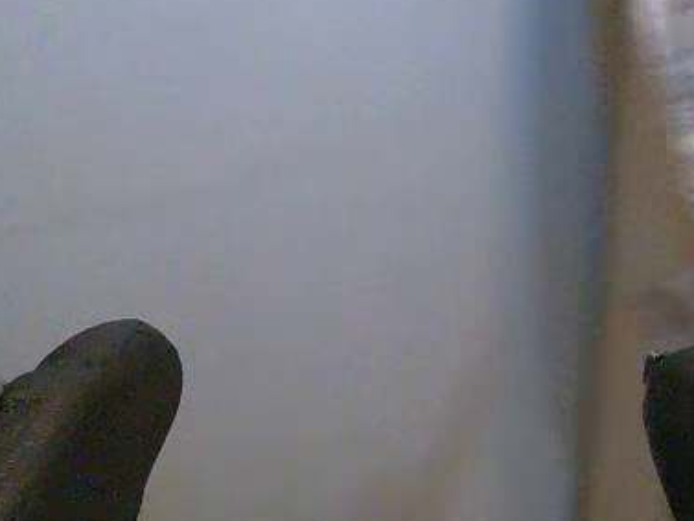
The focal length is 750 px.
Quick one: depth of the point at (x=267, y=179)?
26.8 in
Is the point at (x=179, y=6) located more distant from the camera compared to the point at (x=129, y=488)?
Yes
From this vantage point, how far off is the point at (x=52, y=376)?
3.2 in
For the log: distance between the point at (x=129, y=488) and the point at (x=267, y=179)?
23.9 in
